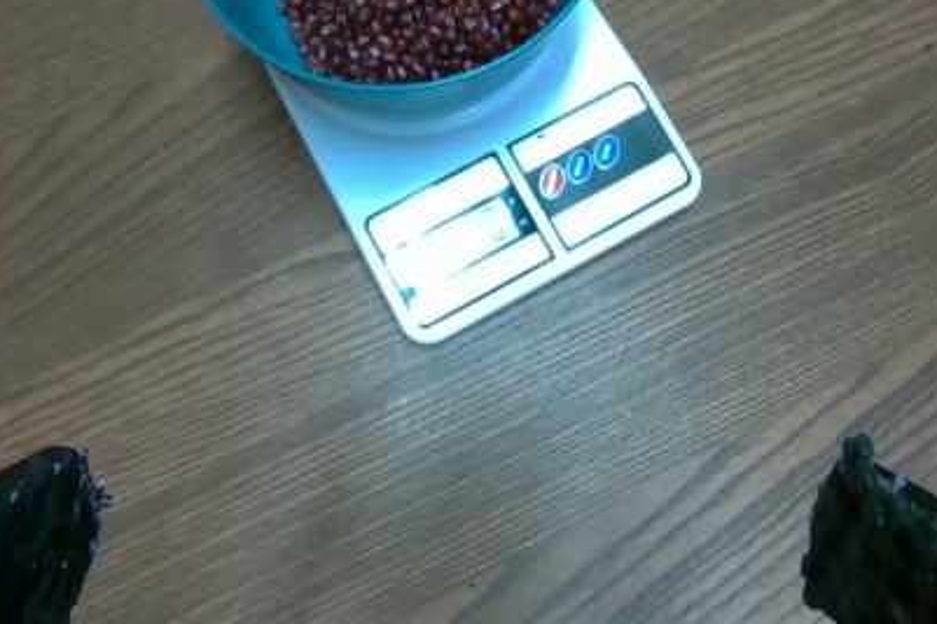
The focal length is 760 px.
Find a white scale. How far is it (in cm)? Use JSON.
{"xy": [491, 190], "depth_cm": 34.4}
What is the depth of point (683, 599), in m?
0.313
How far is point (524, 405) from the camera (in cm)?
33.7
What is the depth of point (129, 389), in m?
0.346
